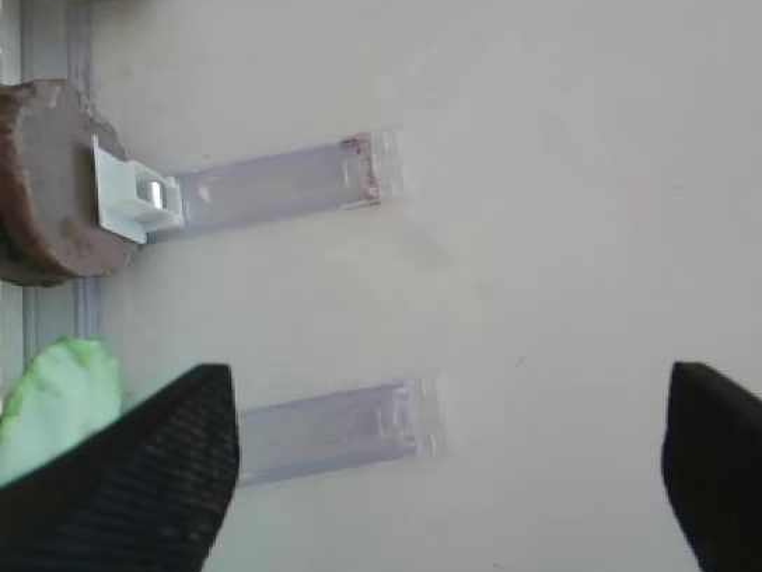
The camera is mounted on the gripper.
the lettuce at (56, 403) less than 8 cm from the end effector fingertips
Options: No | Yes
No
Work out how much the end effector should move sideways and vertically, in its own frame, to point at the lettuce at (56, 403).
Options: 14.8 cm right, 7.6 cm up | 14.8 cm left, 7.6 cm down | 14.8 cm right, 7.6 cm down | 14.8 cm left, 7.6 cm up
14.8 cm left, 7.6 cm down
